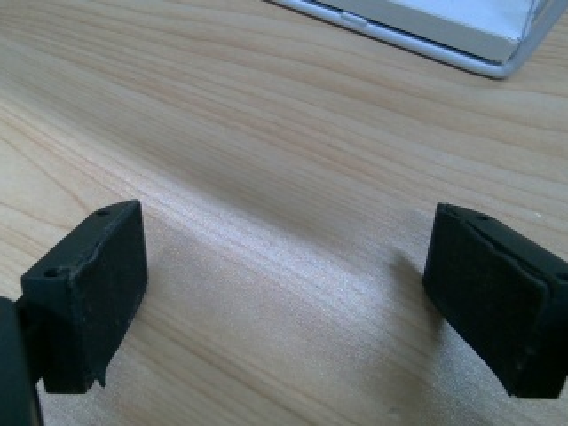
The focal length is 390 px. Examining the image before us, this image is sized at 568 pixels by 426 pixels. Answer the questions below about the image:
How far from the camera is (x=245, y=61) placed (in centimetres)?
14.1

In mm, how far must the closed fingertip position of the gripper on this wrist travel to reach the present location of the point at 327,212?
14

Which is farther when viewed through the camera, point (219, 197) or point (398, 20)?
point (398, 20)

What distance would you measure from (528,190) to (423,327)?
58mm

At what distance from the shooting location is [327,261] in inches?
4.23

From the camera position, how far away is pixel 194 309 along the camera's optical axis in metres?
0.098

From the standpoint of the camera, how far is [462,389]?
0.095 meters

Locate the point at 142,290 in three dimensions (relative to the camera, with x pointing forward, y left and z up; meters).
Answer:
(0.097, 0.036, -0.020)

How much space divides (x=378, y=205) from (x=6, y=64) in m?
0.141

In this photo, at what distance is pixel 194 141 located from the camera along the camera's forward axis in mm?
123

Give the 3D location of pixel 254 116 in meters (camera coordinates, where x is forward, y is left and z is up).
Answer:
(0.130, 0.010, 0.033)

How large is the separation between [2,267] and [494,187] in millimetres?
145

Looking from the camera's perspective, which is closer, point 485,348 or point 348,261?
point 485,348

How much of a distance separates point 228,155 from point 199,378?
0.066m

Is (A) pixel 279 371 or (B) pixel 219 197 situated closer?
(A) pixel 279 371

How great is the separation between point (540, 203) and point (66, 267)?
129 mm

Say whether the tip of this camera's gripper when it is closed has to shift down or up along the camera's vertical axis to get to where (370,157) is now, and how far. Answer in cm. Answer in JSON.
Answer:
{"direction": "up", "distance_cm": 2.4}

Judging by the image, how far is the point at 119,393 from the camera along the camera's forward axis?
88 millimetres

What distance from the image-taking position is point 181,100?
13.1 cm

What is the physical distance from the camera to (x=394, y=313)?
102mm

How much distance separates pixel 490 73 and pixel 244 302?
4.68 inches

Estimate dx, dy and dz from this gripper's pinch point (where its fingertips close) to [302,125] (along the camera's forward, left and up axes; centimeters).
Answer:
(1.6, -0.6, 3.6)

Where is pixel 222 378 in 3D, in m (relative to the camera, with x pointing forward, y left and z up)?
(0.091, 0.015, -0.040)

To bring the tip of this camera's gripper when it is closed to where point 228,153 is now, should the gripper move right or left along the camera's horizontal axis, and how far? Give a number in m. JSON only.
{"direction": "left", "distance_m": 0.018}

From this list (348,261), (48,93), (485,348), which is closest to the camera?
(485,348)

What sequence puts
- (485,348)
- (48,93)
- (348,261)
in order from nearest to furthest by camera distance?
(485,348) → (348,261) → (48,93)

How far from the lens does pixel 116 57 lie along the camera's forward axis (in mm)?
138
